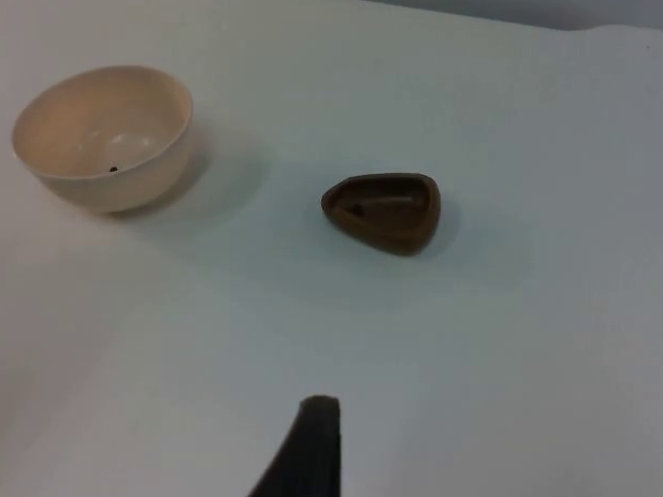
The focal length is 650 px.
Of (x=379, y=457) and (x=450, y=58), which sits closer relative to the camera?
(x=379, y=457)

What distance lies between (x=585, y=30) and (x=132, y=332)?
1.811 feet

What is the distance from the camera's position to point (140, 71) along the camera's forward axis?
58.2 centimetres

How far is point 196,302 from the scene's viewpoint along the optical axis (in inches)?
19.44

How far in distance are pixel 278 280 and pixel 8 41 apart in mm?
498

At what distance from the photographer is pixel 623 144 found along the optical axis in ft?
1.901

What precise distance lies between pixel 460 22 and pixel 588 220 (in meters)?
0.316

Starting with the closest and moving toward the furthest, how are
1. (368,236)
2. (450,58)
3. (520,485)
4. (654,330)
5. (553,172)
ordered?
(520,485) → (654,330) → (368,236) → (553,172) → (450,58)

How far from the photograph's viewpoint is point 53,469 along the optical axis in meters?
0.412

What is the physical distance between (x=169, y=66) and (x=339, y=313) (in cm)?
38.2

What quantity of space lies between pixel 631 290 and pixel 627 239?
5.0 cm

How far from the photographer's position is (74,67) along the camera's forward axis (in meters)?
0.719

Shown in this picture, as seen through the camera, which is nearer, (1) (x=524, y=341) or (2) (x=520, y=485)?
(2) (x=520, y=485)

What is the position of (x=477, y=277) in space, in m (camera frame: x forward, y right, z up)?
(0.492, 0.110, -0.022)

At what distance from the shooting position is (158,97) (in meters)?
0.588

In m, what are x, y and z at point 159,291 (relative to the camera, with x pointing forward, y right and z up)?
(0.503, -0.132, -0.033)

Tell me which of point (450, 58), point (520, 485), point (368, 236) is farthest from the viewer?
point (450, 58)

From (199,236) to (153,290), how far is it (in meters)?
0.061

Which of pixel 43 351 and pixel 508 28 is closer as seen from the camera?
pixel 43 351

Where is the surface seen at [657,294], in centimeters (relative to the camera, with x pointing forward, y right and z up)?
(47.0, 23.2, -3.3)

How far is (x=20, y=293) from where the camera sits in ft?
1.678

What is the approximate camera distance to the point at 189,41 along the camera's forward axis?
0.741m

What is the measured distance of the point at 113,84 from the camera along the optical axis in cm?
59.0
